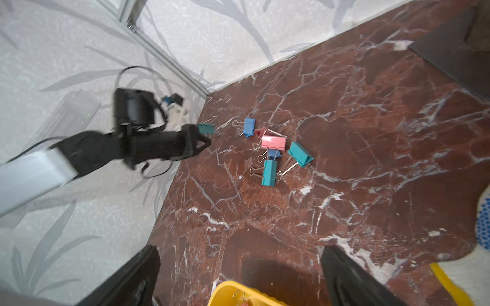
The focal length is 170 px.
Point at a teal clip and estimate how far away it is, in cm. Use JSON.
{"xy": [303, 157], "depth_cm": 32.9}
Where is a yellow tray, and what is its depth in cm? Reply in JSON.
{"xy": [228, 289], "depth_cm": 27.3}
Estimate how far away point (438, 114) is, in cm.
23.5
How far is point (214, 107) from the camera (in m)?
0.716
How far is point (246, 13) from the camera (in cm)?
48.6
